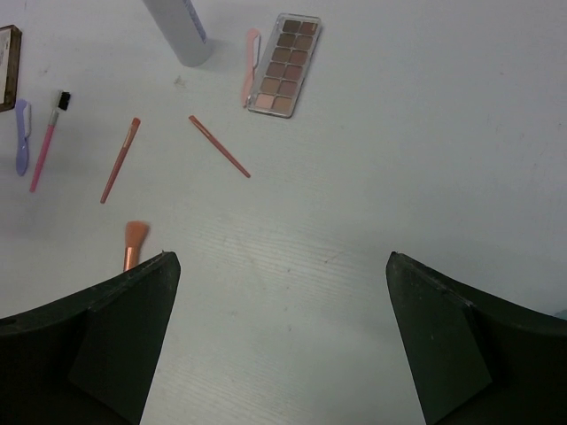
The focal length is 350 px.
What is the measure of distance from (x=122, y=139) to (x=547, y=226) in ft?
1.440

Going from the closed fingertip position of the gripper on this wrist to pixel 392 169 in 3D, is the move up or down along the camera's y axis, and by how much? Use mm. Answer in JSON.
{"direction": "up", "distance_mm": 62}

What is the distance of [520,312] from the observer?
81mm

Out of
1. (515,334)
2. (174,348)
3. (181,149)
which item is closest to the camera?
(515,334)

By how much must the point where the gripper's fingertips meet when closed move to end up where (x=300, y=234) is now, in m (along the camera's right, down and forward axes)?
(0.019, 0.001, 0.187)

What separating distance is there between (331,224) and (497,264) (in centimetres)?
14.8

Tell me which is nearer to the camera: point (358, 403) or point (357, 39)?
point (358, 403)

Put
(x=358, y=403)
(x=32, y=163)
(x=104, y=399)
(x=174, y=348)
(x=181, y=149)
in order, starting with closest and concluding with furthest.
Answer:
(x=104, y=399) → (x=358, y=403) → (x=174, y=348) → (x=181, y=149) → (x=32, y=163)

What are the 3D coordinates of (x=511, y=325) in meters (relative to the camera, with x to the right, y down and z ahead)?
(0.047, 0.023, 0.070)

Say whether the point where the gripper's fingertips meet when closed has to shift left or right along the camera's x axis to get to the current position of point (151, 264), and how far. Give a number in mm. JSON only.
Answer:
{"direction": "left", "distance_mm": 47}

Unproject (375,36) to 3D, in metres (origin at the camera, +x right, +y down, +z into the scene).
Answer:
(0.107, -0.196, 0.390)

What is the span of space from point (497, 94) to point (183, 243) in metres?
0.350

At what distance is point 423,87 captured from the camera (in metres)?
0.363

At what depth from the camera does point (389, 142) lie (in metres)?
0.350

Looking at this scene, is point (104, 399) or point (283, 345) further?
point (283, 345)

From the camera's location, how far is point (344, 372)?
29.5cm

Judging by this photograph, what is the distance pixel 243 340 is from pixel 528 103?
1.175 ft

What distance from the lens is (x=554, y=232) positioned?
303 millimetres

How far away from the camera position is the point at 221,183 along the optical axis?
0.364 metres

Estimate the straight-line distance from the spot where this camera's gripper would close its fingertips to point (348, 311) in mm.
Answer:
184

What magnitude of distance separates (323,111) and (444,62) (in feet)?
0.453

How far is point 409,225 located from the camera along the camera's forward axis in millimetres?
323

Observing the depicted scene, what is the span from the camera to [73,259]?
1.192ft

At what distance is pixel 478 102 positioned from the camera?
13.73 inches

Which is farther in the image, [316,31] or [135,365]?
[316,31]

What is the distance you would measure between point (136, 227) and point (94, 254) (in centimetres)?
5.4

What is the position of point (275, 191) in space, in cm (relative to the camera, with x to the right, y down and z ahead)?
(-0.5, -2.0, 35.2)
